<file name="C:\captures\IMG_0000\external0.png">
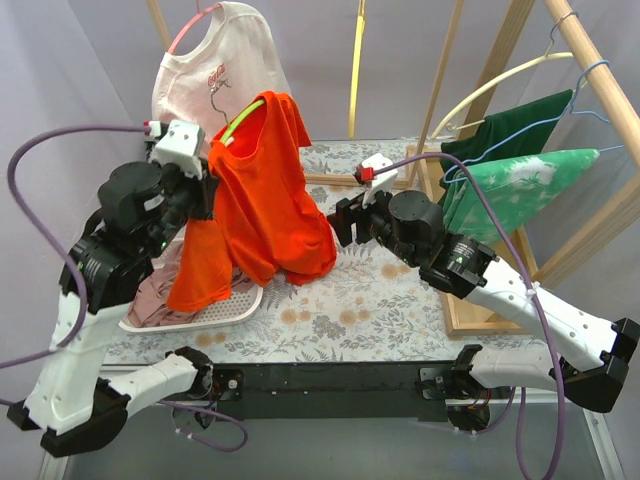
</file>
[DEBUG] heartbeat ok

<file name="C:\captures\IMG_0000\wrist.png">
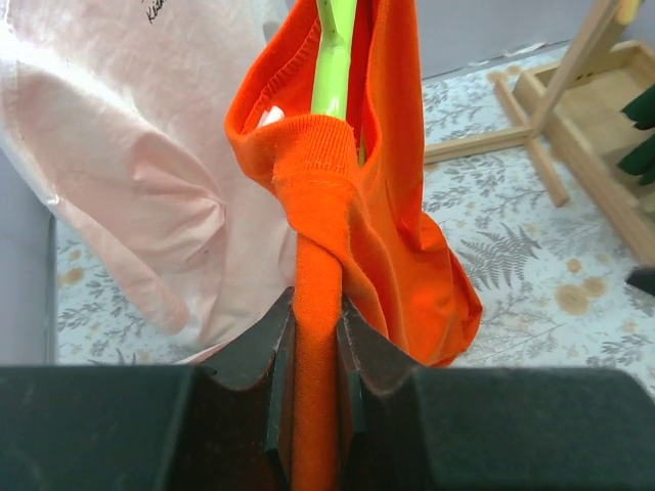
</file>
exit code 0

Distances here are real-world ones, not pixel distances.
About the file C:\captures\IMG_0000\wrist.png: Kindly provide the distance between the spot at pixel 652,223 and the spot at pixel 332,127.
Close to 64.0 centimetres.
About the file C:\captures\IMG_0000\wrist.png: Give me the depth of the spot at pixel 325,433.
Its depth is about 10.2 centimetres.
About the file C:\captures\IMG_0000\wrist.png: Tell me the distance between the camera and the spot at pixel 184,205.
Roughly 38.8 centimetres.
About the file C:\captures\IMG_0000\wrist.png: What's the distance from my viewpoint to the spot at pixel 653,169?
Its depth is about 55.8 centimetres.
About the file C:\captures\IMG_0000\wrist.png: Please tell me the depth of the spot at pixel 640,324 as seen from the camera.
About 54.6 centimetres from the camera.
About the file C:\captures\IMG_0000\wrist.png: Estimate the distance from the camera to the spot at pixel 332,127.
Approximately 11.6 centimetres.
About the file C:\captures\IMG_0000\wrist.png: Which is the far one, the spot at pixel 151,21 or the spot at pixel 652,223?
The spot at pixel 652,223 is the more distant one.
